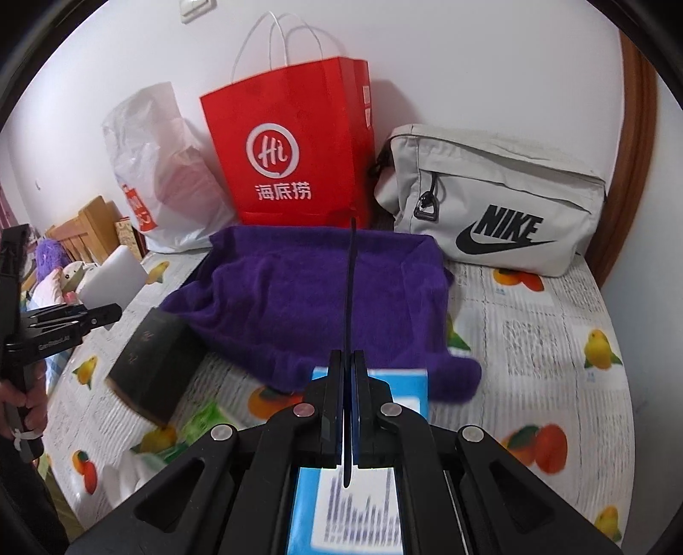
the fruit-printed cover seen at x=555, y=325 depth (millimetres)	257
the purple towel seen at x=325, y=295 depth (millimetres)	329
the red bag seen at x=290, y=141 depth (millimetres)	303
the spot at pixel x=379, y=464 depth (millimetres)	65
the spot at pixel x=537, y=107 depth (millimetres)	261
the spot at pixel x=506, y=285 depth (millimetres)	314
